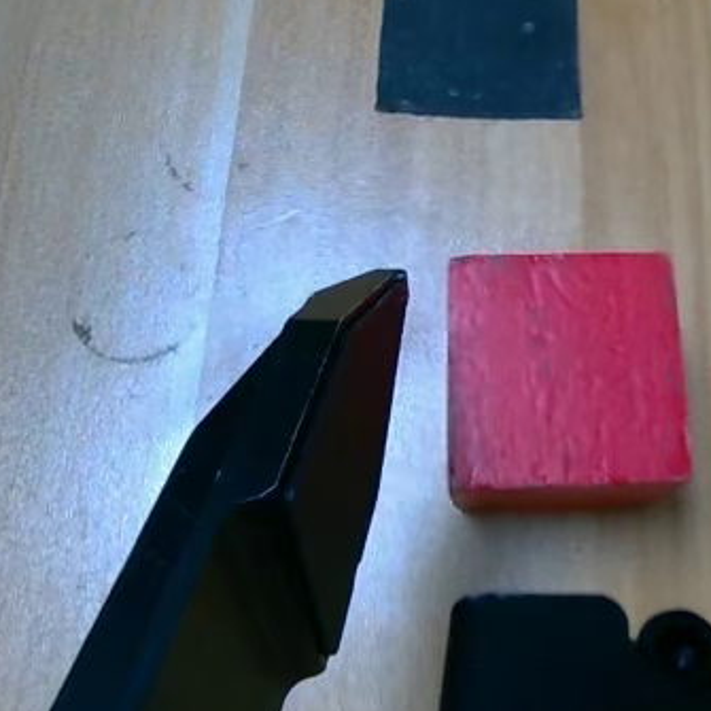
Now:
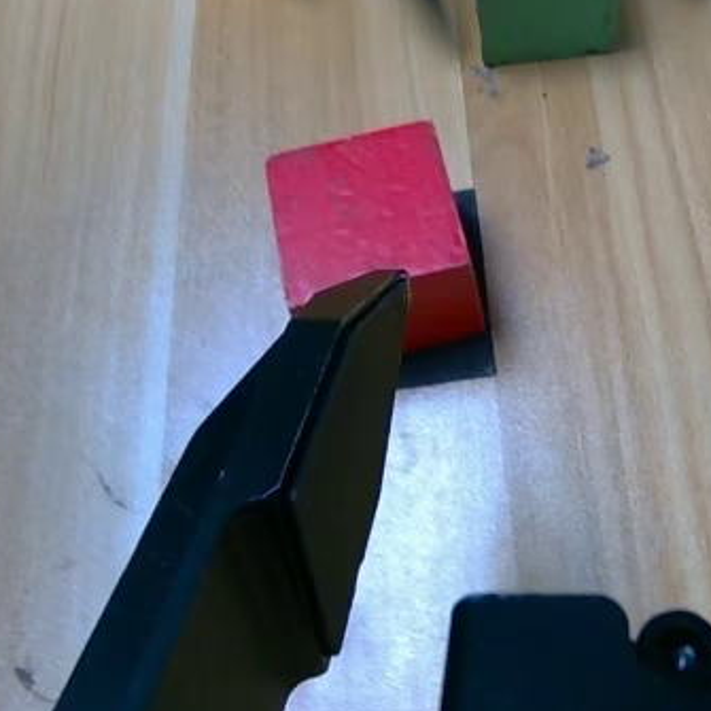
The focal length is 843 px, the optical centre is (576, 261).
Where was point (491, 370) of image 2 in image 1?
[576, 114]
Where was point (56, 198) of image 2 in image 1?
out of view
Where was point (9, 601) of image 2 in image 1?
[69, 260]
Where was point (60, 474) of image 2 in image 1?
[126, 150]
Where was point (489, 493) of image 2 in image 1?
[565, 228]
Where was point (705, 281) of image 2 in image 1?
out of view
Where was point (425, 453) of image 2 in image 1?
[503, 182]
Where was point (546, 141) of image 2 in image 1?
out of view
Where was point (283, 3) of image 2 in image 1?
out of view
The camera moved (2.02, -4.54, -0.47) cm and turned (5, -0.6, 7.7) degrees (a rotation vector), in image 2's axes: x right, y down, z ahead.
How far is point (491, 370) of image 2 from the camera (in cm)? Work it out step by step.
Match in image 1: (576, 114)
Lens distortion: small
Corrected for the turn = (576, 114) rotated by (-5, 0.6, -7.7) degrees = (570, 189)
Parallax in y = 189 − 370 = -181 px
Pixels from centre = 189 − 261 = -72 px
Depth = (focal length × move down − pixels from centre × move ahead) / parallax = (843 × (-4.54) − (-72) × (-0.47)) / (-181) = (-3827.22 − 33.84) / (-181) = -3861.06 / (-181) = 21.3 cm
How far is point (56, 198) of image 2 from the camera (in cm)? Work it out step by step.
Match in image 1: out of view, so can't triangulate
Depth by eye ≈ 23.4 cm
